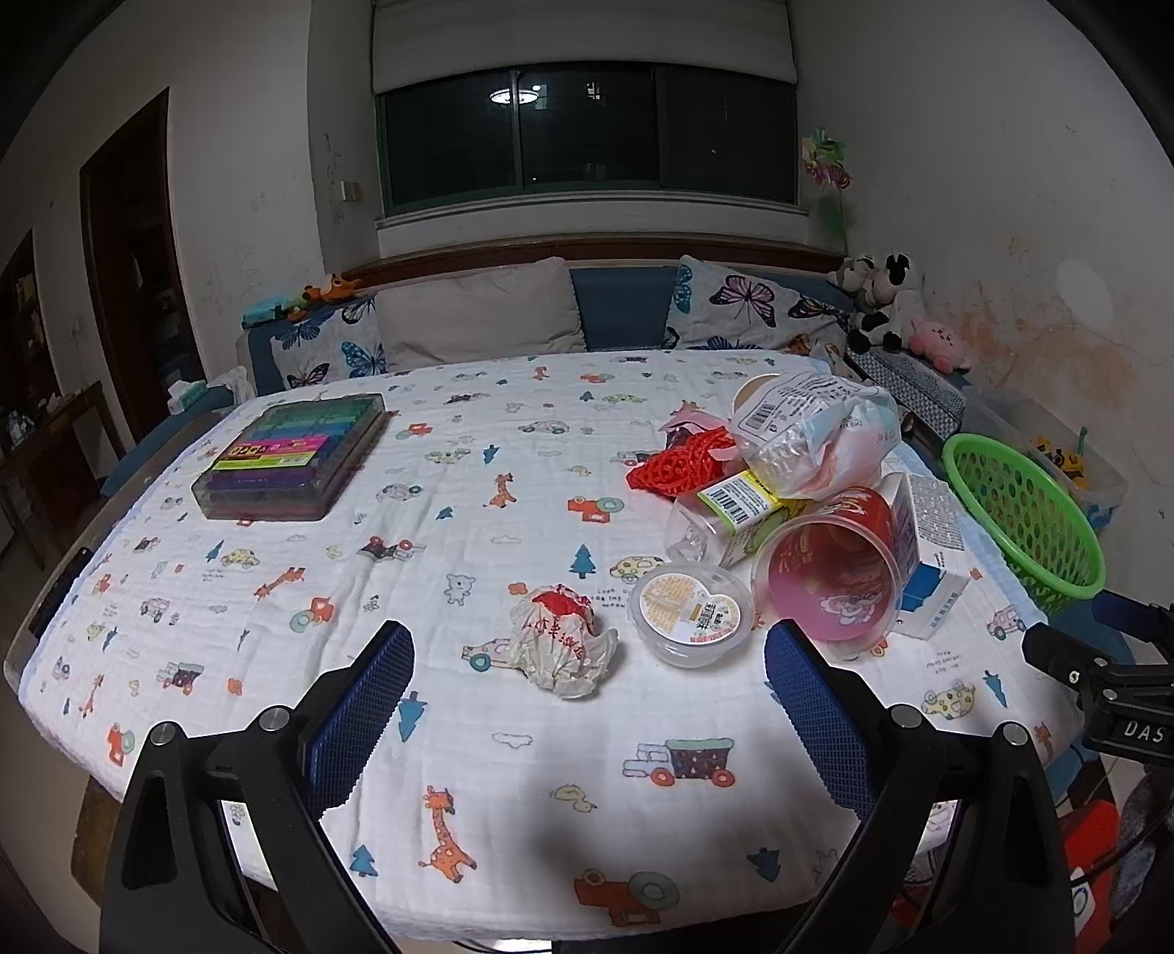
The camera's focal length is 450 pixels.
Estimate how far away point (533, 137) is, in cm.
159.7
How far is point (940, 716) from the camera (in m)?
0.183
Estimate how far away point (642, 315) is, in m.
1.297
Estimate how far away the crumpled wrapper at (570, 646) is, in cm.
23.3
